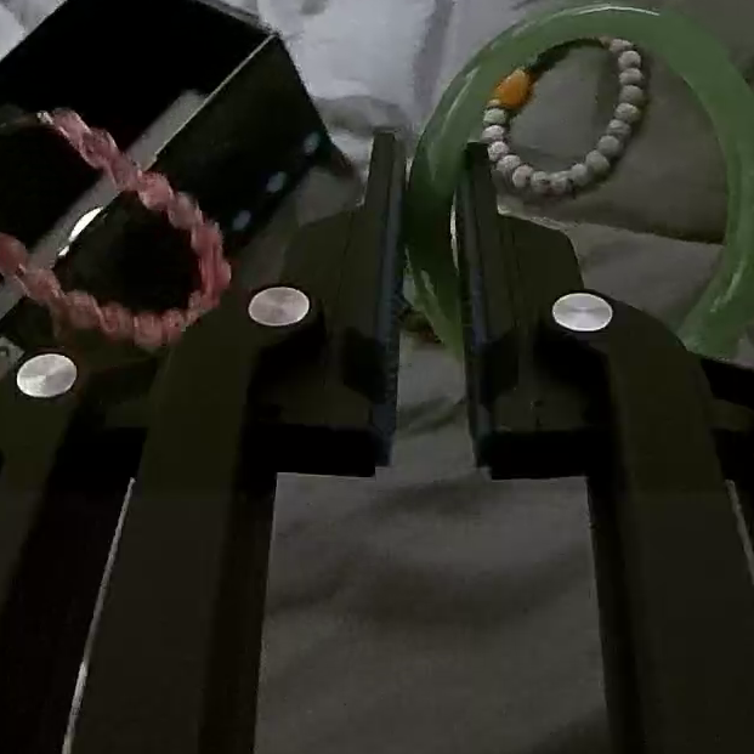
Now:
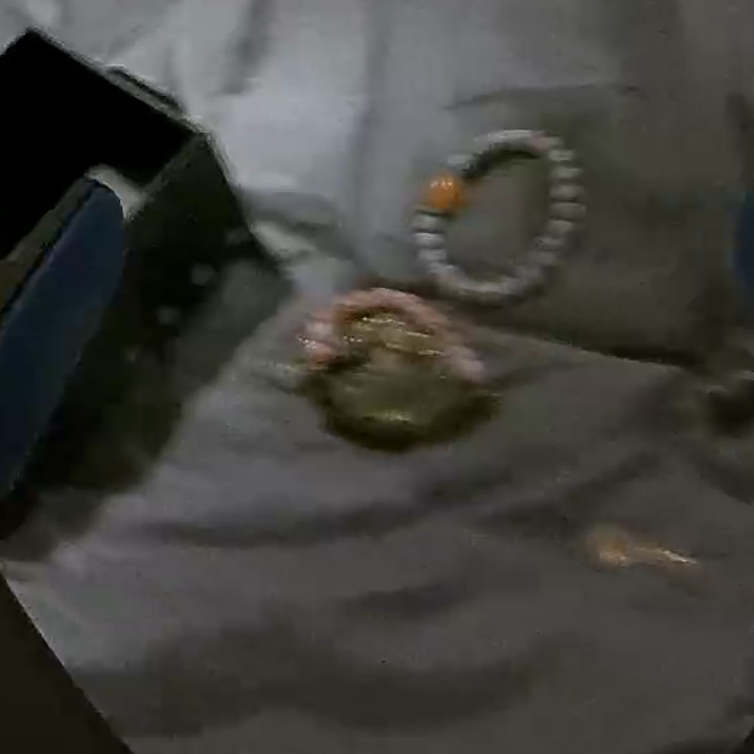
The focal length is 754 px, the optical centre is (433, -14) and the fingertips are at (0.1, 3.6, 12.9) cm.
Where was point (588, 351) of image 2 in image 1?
[656, 236]
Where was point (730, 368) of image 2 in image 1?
out of view
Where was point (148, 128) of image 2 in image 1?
[226, 38]
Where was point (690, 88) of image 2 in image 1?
out of view
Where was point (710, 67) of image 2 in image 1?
out of view
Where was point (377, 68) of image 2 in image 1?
out of view
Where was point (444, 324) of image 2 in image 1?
[512, 216]
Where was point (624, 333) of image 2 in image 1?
[692, 216]
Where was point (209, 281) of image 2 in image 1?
[284, 188]
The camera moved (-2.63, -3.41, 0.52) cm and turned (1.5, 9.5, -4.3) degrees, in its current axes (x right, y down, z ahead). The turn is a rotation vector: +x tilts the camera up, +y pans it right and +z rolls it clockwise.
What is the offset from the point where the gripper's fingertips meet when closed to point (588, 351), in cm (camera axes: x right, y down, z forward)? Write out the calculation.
In image 1: (656, 236)
Lens distortion: too large to triangulate
Depth ≈ 23.7 cm
Right of the camera ≈ 5.4 cm
Down from the camera ≈ 12.7 cm
From the fingertips = (right, down, depth) - fingertips = (5.4, 12.7, 23.7) - (0.1, 3.6, 12.9) = (5.3, 9.1, 10.8) cm
Between the fingers? no
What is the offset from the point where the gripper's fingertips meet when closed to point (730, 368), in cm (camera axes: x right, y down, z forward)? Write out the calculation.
In image 1: out of view, so can't triangulate
Depth ≈ 22.2 cm
Right of the camera ≈ 10.3 cm
Down from the camera ≈ 13.2 cm
From the fingertips = (right, down, depth) - fingertips = (10.3, 13.2, 22.2) - (0.1, 3.6, 12.9) = (10.2, 9.6, 9.3) cm
Between the fingers? no
